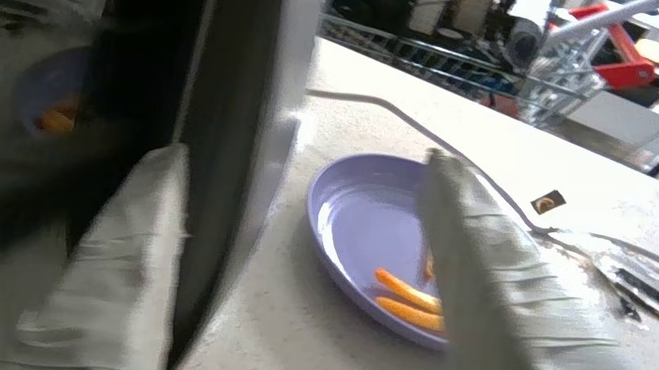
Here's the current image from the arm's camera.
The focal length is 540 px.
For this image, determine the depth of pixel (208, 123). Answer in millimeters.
approx. 131 mm
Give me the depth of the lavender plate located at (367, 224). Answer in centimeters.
approx. 45.6 cm
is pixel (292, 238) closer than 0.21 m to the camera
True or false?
false
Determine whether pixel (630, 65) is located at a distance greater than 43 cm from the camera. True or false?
true
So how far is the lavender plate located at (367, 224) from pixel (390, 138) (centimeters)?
approx. 13.9 cm
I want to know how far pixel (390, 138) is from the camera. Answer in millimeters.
approx. 565 mm
